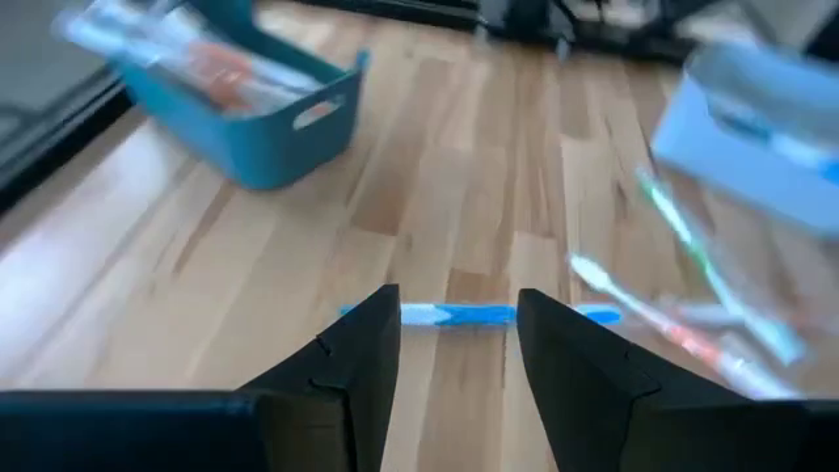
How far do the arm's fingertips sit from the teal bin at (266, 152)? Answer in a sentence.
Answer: The gap from the gripper tips to the teal bin at (266, 152) is around 24.3 centimeters.
